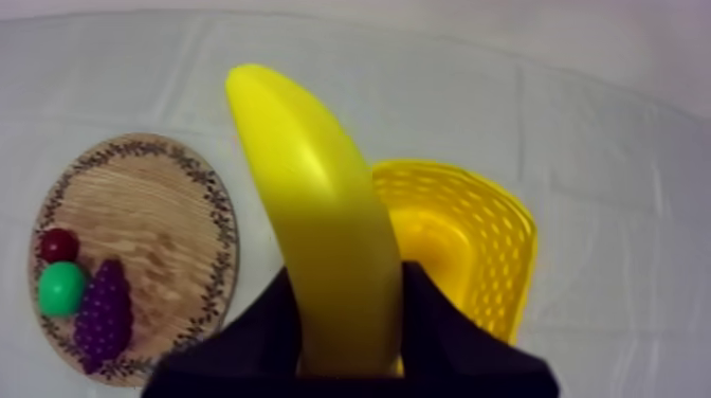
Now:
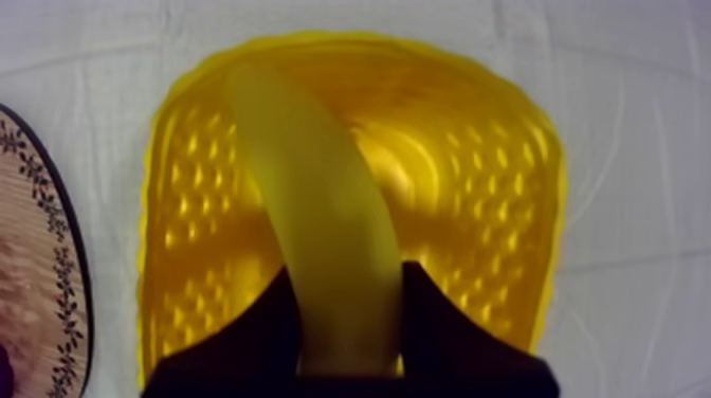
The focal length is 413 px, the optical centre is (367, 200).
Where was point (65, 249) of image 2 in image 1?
[227, 254]
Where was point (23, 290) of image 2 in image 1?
[173, 276]
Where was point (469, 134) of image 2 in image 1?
[494, 229]
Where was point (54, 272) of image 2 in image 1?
[211, 267]
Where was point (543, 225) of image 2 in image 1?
[528, 270]
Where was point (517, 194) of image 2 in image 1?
[517, 258]
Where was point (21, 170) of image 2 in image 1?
[205, 197]
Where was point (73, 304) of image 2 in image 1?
[219, 291]
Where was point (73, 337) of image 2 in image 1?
[209, 314]
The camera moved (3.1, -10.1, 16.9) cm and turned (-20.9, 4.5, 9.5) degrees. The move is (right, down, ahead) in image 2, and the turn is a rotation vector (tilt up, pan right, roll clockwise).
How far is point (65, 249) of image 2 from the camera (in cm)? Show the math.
In image 1: (227, 254)
Lens distortion: too large to triangulate
Estimated depth ≈ 23.1 cm
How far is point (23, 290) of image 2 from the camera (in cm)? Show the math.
In image 1: (173, 276)
Lens distortion: too large to triangulate
Estimated depth ≈ 23.5 cm
